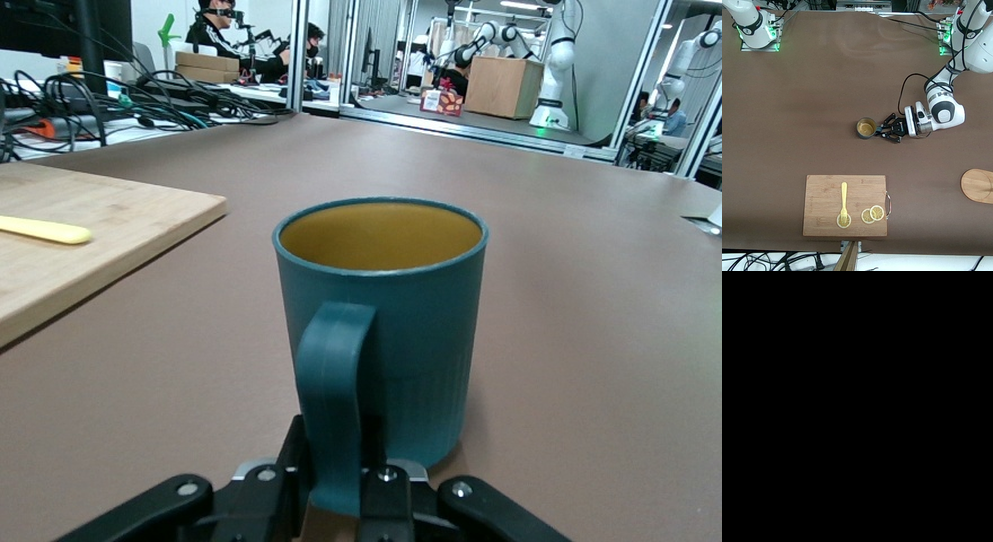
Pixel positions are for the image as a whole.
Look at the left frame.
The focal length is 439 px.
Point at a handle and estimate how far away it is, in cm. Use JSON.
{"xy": [335, 407], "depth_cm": 12.5}
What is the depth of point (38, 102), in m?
0.70
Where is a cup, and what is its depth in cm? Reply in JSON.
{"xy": [383, 328], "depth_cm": 14.2}
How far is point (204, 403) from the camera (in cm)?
20.5
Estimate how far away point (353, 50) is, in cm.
181.3
